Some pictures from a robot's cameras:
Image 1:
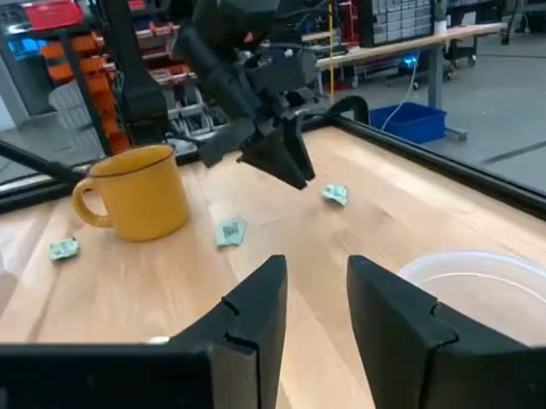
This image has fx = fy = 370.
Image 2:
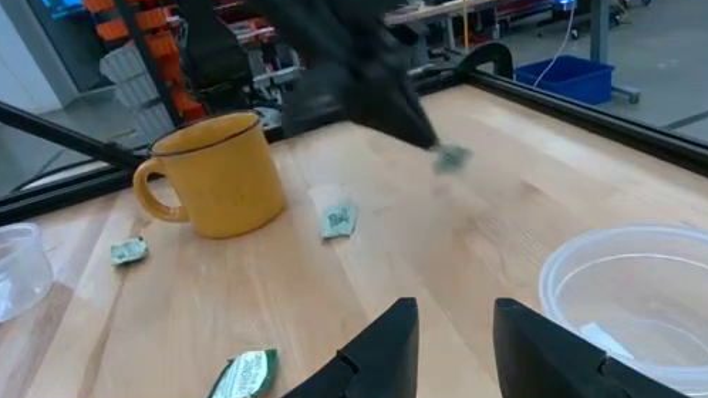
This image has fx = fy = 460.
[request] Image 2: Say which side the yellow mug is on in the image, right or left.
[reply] left
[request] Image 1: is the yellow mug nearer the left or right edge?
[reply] left
